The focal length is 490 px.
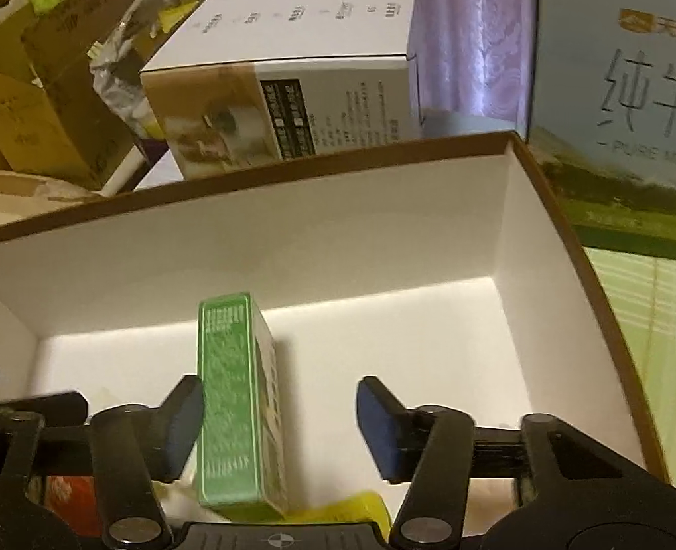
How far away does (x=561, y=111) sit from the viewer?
249 millimetres

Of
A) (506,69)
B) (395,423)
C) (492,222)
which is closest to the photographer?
(395,423)

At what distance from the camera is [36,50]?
2.430 ft

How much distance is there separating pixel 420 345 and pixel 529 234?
9.9 centimetres

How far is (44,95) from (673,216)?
38.80 inches

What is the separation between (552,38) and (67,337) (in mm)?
374

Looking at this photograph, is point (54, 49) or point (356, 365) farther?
point (54, 49)

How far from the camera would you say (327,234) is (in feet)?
0.90

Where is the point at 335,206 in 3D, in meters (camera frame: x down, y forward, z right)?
(-0.036, 0.258, -0.001)

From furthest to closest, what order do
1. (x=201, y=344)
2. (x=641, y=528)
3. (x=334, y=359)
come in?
1. (x=334, y=359)
2. (x=201, y=344)
3. (x=641, y=528)

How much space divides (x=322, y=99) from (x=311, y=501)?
0.767 ft

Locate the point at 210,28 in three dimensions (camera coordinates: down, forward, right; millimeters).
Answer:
(-182, 325, -90)

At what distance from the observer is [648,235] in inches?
11.72

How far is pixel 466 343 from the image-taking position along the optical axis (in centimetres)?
29.4

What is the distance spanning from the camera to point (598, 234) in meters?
0.31

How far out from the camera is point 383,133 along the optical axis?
306mm

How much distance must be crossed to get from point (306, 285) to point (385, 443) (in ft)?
0.69

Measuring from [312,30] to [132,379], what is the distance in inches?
10.22

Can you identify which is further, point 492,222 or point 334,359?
point 334,359

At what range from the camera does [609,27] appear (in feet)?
0.66

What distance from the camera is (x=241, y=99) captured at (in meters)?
0.30

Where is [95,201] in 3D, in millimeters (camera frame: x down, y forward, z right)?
(-40, 241, -129)

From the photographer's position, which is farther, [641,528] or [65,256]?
[65,256]
